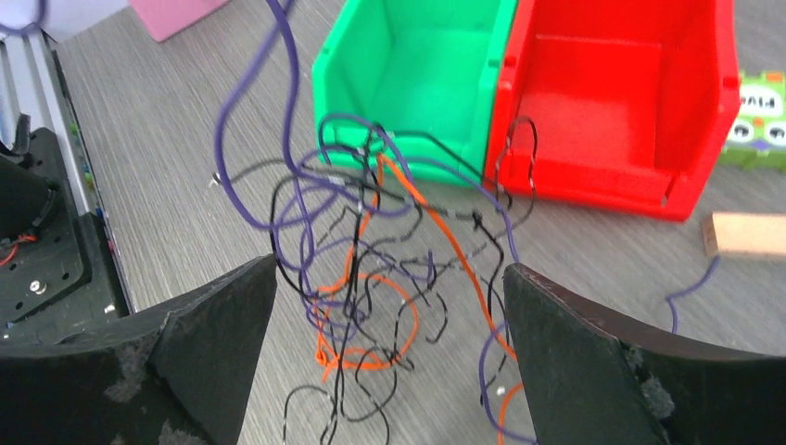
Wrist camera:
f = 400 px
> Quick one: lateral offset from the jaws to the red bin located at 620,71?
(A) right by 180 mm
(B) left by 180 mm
A
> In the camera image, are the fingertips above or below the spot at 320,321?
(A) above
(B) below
A
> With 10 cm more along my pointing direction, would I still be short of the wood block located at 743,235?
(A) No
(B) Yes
A
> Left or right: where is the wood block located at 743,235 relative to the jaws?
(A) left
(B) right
B
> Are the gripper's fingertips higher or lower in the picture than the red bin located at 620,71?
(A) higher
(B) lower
B
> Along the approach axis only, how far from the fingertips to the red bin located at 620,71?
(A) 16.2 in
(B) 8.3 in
B
